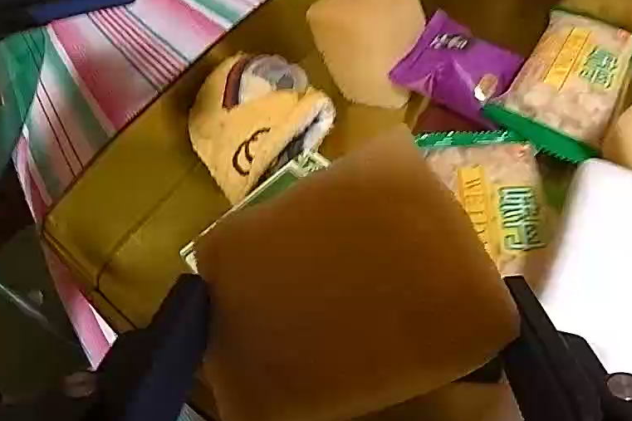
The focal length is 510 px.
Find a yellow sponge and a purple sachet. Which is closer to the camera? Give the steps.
Yellow sponge: at (358, 291), depth: about 10.3 cm
Purple sachet: at (450, 66), depth: about 24.5 cm
Compare the depths: 10.3 < 24.5
Closer: yellow sponge
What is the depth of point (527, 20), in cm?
30.1
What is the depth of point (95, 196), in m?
0.220
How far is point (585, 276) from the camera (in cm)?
13.6
